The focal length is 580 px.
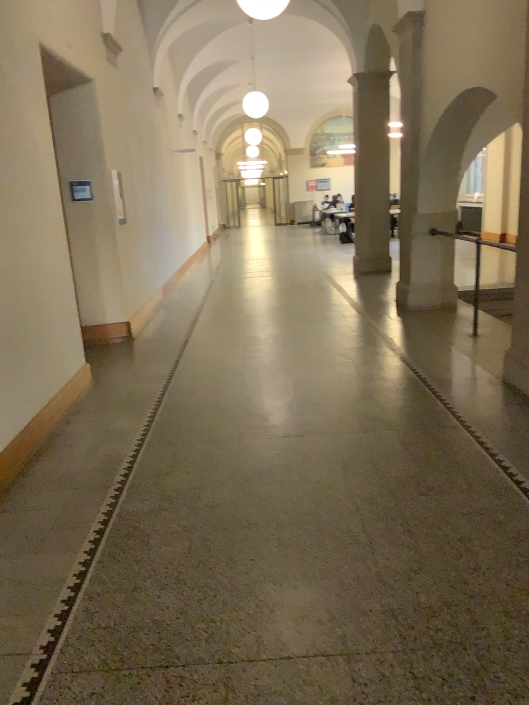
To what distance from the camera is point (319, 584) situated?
7.60ft

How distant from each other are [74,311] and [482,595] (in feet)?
12.5

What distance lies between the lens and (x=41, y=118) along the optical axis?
13.4 feet

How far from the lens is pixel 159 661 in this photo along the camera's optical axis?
1.97 meters

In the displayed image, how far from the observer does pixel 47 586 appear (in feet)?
7.84

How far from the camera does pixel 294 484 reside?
10.2 ft

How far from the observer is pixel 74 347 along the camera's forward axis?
4602 millimetres

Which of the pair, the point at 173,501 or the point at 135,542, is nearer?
the point at 135,542

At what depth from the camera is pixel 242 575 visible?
240 centimetres

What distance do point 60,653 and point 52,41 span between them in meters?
4.32

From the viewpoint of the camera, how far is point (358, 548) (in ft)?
8.30

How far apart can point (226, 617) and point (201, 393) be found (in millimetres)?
2525

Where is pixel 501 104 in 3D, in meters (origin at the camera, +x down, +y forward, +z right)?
(-1.88, 4.57, 1.86)

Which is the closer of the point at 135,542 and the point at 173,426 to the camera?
the point at 135,542

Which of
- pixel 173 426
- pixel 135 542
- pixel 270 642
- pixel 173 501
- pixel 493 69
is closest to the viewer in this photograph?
pixel 270 642

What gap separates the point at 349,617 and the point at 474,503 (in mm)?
1006

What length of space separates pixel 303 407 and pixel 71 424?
1639 mm

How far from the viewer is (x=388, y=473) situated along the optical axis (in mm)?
3156

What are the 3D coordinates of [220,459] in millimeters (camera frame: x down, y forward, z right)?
(683, 3461, -254)

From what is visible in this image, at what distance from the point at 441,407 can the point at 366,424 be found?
0.57 metres

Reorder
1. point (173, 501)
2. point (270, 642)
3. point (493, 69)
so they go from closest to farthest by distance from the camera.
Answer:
point (270, 642) < point (173, 501) < point (493, 69)

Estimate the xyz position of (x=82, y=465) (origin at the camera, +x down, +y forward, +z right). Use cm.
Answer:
(72, 346, -107)

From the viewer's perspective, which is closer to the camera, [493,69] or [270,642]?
[270,642]
